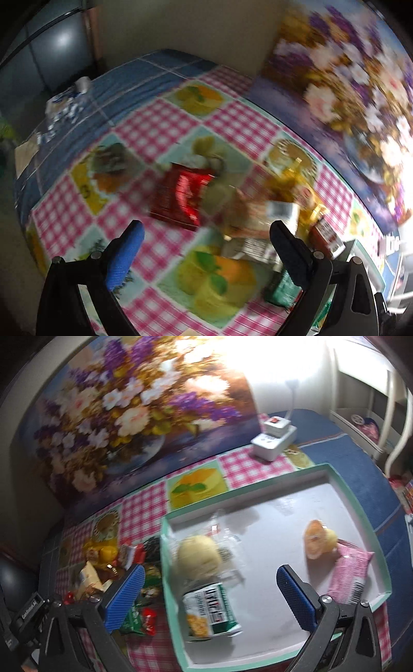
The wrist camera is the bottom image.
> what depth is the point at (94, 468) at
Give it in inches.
Estimated at 11.3 inches.
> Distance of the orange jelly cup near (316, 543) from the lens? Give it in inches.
Approximately 6.0 inches.
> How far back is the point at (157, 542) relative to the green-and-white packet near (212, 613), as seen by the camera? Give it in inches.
Around 4.1 inches, I think.
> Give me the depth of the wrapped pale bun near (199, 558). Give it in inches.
Roughly 7.1 inches.
